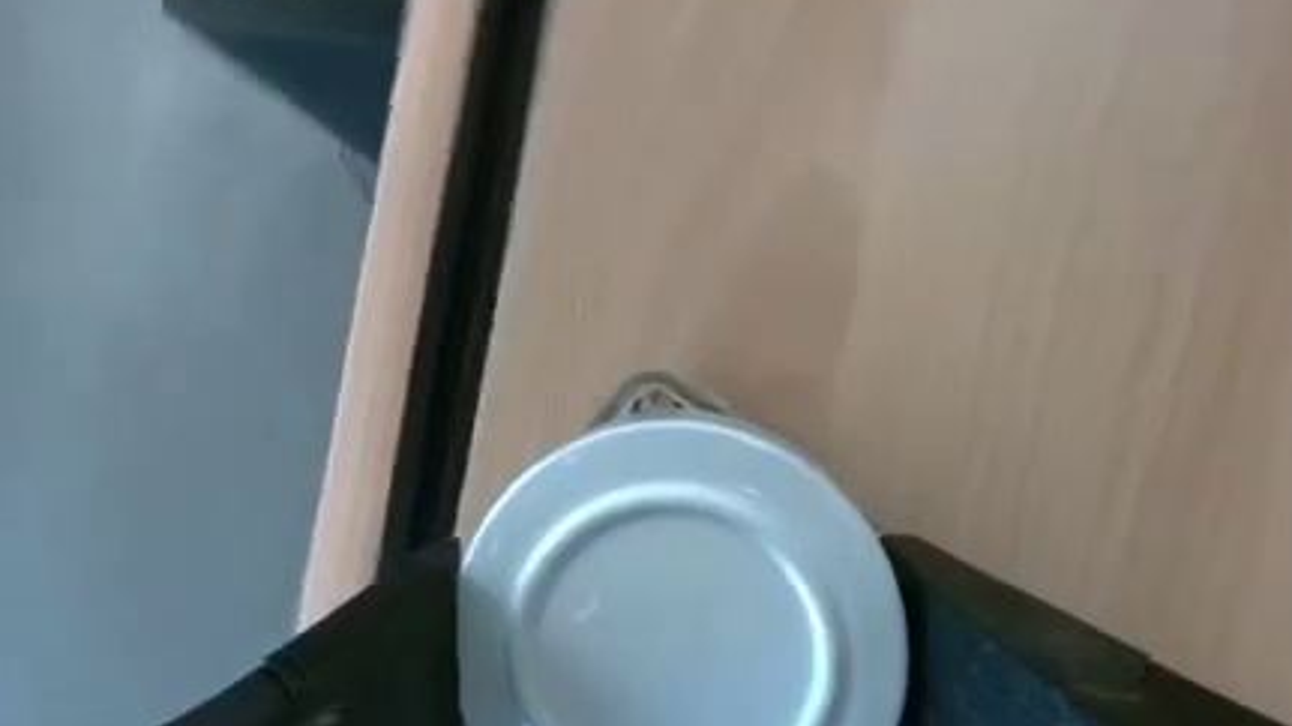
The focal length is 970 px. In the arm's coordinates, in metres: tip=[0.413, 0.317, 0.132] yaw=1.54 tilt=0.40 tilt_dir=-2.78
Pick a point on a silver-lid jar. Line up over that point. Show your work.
Silver-lid jar: pixel (681, 637)
Spot straight below the gripper: (666, 582)
Offset right in the image ≈ 0.003 m
Offset up in the image ≈ -0.002 m
Image right, in the arm's axes = (cos(yaw), sin(yaw)) = (cos(1.54), sin(1.54)) = (0.031, 1.000)
Image up, in the arm's axes = (-sin(yaw), cos(yaw)) = (-1.000, 0.031)
Move = offset right × image right + offset up × image up = 0.003 × (0.031, 1.000) + (-0.002) × (-1.000, 0.031) = (0.002, 0.003) m
New position = tip + move = (0.413, 0.317) + (0.002, 0.003) = (0.415, 0.320) m
Distance to move = √(0.002² + 0.003²) = 0.004 m
Lined up before the move (within 0.02 m)? 0.004 < 0.02, so yes
